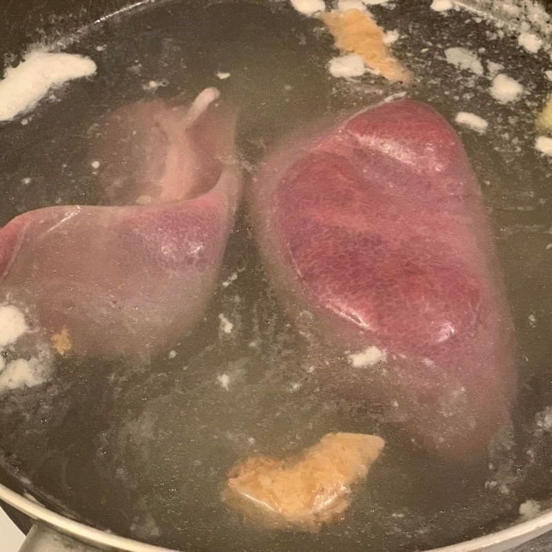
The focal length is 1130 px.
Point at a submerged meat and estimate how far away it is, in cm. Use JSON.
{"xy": [395, 271], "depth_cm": 41.0}
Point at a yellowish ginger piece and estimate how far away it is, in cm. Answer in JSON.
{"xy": [302, 482], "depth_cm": 38.3}
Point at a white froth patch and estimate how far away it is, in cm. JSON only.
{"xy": [368, 357], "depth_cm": 40.5}
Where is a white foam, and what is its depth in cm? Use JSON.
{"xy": [464, 60], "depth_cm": 51.9}
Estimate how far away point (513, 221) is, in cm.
44.7
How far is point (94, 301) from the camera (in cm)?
42.1
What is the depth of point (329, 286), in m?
0.411
